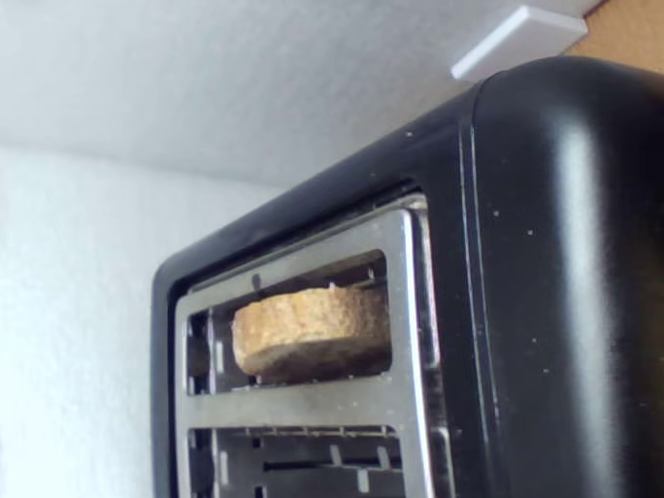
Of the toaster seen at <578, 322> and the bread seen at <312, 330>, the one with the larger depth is the bread.
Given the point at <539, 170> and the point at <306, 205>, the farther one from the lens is the point at <306, 205>.
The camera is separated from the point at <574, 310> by 20.6 centimeters.
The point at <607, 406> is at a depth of 19.8 centimeters.
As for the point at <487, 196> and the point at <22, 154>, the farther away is the point at <22, 154>.
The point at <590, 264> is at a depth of 20.7 centimeters.
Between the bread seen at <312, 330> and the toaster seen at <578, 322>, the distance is 10.6 centimeters.
